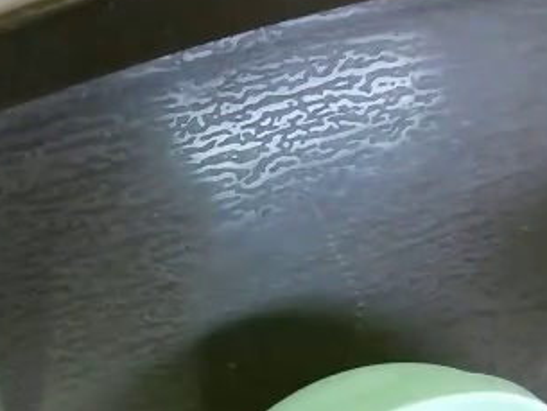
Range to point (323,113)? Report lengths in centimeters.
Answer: Around 15.5 cm.
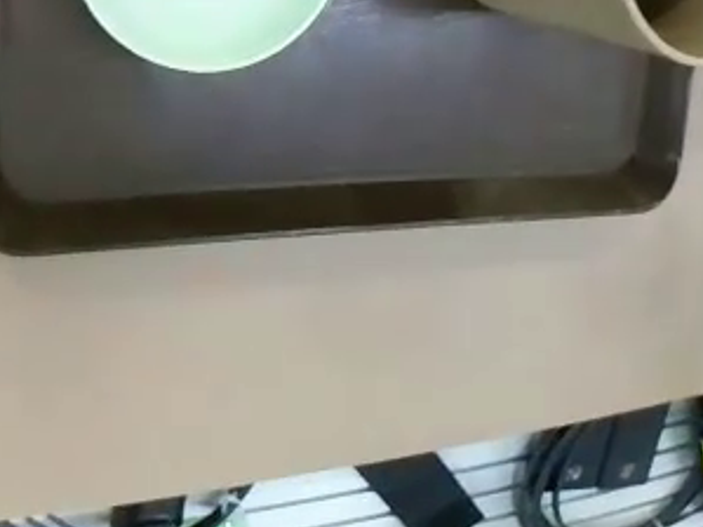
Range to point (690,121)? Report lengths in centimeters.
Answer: Around 52.7 cm.
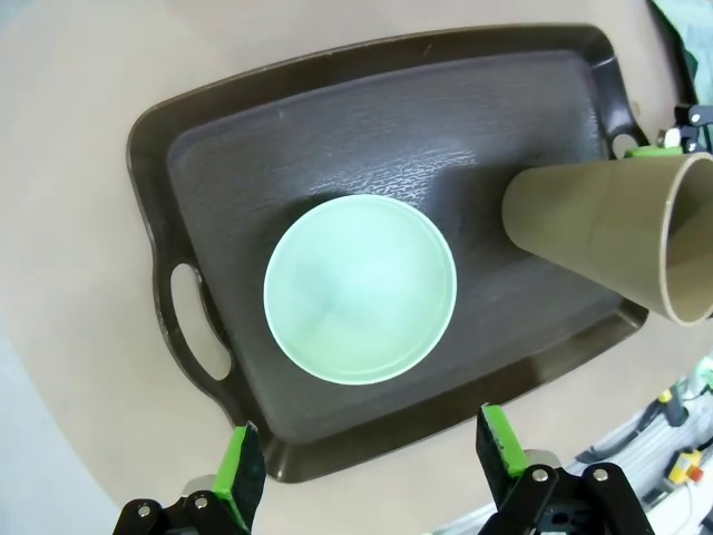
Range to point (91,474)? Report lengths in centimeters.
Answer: Around 26.6 cm.
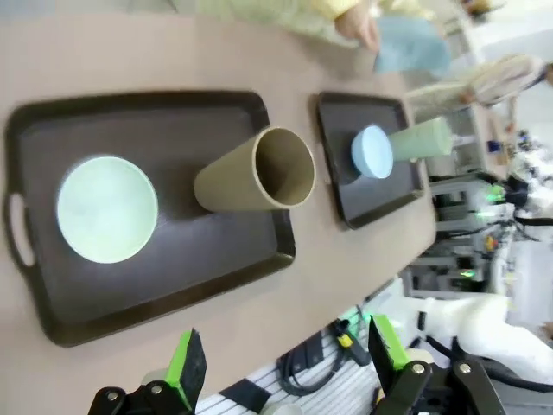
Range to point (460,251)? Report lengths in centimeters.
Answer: Around 231.0 cm.
